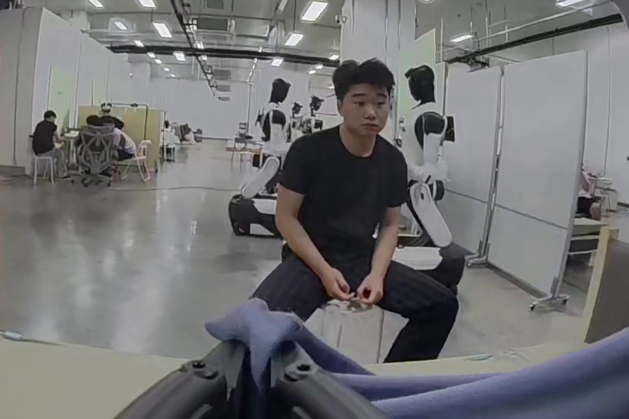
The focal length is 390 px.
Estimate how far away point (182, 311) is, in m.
2.218
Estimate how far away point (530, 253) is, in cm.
255.3
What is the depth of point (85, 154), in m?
5.779
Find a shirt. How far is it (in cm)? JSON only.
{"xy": [348, 190], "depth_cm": 137.3}
